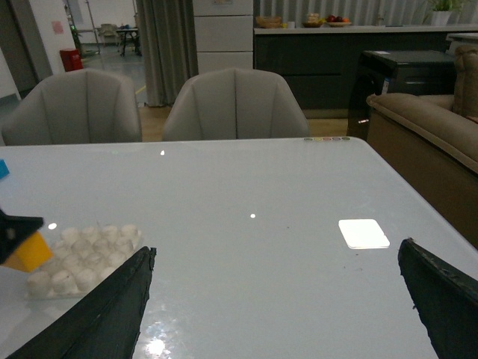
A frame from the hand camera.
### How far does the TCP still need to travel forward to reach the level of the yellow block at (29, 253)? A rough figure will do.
About 0.18 metres along the axis.

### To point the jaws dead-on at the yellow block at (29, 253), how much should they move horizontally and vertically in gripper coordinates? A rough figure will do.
Move 0.25 metres to the left and 0.17 metres down.

